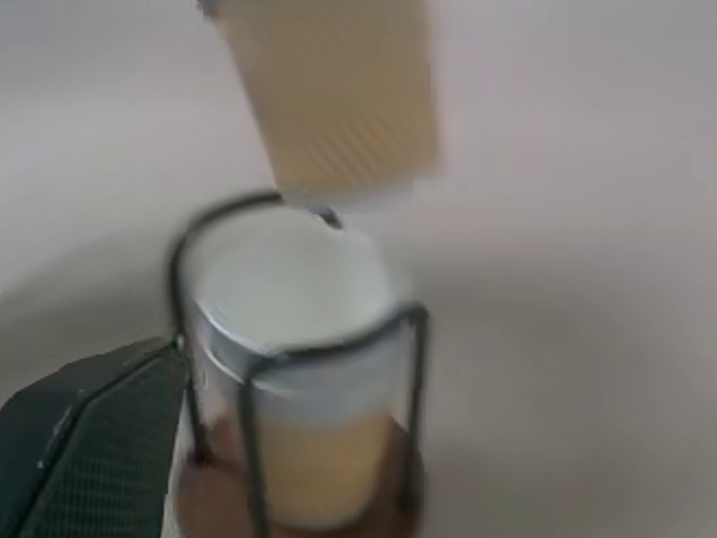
1. what is distance of the surface at (x=42, y=499) to the camera
Reply in plain English.
The surface at (x=42, y=499) appears at a camera distance of 67 mm.
2. Which is farther from the spot the photo was taken from, the surface at (x=149, y=480) or the surface at (x=339, y=180)? Reply in plain English.
Between the surface at (x=149, y=480) and the surface at (x=339, y=180), the more distant from the lens is the surface at (x=339, y=180).
3. Find the distance between the surface at (x=403, y=132) and the surface at (x=127, y=519). Reply in plain English.
The Euclidean distance from the surface at (x=403, y=132) to the surface at (x=127, y=519) measures 197 mm.
